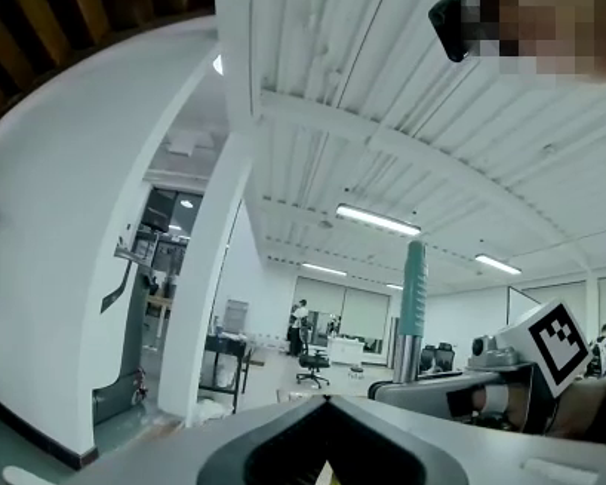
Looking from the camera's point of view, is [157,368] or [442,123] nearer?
[442,123]

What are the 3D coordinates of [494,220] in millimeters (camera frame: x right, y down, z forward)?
(2576, -425, 2486)

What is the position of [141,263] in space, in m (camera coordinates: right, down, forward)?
(-1.089, 0.097, 1.352)

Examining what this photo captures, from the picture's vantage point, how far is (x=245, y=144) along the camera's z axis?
1.955 m

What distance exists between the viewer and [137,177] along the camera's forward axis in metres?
0.897

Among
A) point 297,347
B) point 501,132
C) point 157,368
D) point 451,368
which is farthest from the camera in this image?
point 297,347

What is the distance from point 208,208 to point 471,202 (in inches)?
114.13

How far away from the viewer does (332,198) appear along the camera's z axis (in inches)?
124.87

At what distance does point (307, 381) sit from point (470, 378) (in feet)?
14.107

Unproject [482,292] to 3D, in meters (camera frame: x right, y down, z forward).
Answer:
(4.073, 0.982, 4.078)

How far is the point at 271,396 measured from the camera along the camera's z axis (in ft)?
8.732

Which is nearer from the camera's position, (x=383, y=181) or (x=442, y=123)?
(x=442, y=123)

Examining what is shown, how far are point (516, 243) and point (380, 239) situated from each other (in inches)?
90.71

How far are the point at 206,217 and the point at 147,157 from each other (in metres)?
0.786

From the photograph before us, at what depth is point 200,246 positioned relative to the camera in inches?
63.92

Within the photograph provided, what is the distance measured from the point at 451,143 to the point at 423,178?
23.18 inches

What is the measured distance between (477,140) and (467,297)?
420.0 cm

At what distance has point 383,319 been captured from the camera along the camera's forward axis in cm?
541.6

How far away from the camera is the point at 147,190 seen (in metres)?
7.343

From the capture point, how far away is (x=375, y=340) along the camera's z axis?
17.218ft

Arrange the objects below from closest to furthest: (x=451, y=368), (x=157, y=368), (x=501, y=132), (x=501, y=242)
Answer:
1. (x=501, y=132)
2. (x=157, y=368)
3. (x=501, y=242)
4. (x=451, y=368)

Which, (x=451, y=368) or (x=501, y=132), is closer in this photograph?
(x=501, y=132)

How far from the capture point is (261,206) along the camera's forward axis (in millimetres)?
3552
